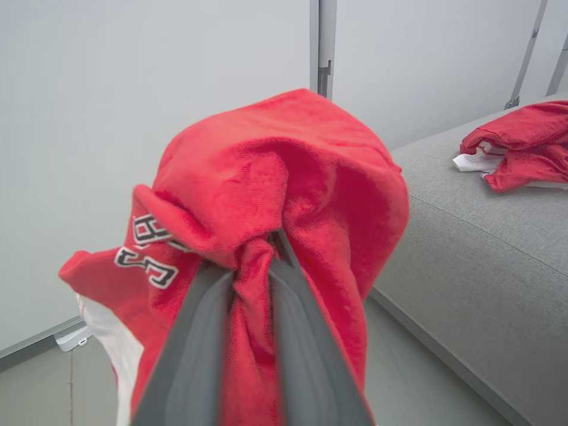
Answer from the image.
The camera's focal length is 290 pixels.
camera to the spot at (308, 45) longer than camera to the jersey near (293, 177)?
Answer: yes
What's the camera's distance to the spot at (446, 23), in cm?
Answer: 89.8
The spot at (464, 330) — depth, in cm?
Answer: 46.8
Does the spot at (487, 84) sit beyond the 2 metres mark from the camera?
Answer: no
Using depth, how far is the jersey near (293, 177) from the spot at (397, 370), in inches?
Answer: 26.0
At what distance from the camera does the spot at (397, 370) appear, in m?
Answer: 0.620
